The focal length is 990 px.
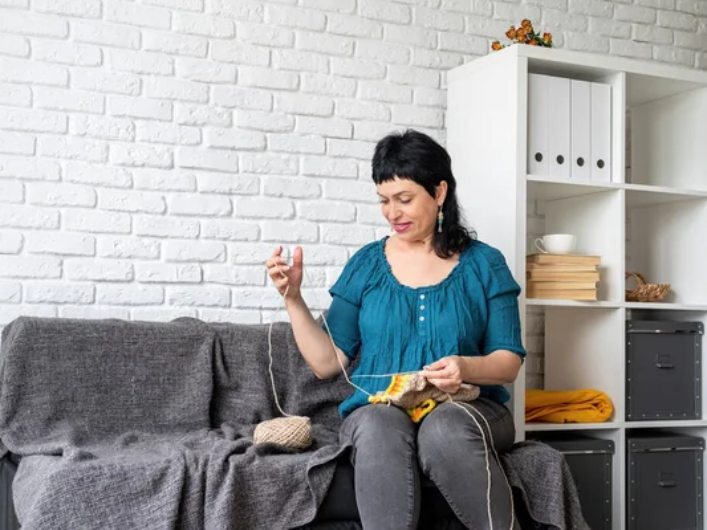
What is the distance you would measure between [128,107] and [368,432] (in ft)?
4.31

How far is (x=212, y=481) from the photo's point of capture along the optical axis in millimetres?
2211

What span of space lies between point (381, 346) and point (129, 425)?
713mm

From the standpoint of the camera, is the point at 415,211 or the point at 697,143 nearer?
the point at 415,211

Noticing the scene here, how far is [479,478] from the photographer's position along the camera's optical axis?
7.36 feet

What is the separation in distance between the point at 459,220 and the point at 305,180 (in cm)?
68

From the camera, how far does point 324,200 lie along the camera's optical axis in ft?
10.7

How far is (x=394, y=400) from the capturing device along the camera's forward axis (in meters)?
2.37

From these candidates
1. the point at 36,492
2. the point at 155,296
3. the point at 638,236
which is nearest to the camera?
the point at 36,492

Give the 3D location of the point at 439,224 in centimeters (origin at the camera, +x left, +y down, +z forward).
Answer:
(-24, -11, 272)

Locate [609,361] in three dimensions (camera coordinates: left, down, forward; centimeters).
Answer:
(-84, 31, 323)

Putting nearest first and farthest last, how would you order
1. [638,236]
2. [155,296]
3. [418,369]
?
[418,369] < [155,296] < [638,236]

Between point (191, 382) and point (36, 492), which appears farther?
point (191, 382)

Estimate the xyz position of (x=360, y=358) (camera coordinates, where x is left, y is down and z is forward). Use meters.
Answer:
(-0.02, 0.27, 2.85)

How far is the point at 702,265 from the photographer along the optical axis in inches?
136

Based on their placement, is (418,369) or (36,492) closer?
(36,492)

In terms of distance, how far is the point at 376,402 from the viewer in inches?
96.0

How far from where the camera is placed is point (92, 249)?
2.93m

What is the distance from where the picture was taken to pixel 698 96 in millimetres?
3510

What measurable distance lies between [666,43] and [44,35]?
240cm

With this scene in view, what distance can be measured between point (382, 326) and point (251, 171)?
2.75ft

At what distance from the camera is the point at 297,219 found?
10.6ft

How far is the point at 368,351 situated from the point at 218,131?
94 centimetres
